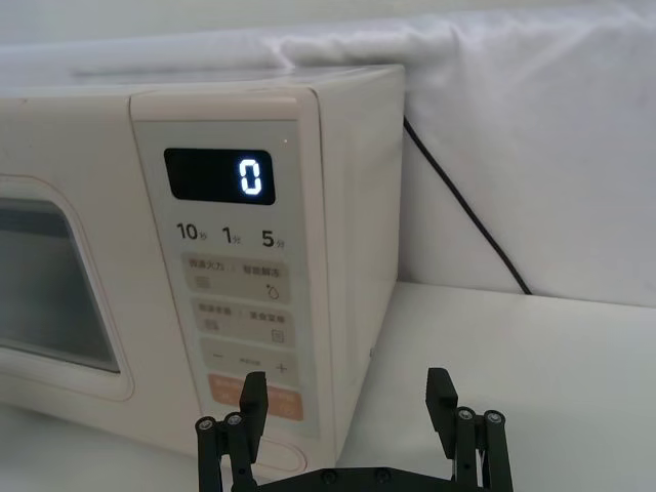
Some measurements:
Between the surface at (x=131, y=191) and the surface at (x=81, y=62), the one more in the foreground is the surface at (x=131, y=191).
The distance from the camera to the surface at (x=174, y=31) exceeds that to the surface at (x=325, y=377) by 30.0 cm.
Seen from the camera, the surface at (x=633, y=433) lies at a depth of 29.8 cm.
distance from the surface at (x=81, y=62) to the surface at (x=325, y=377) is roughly 52.8 cm
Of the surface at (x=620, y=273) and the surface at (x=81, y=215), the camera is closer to the surface at (x=81, y=215).
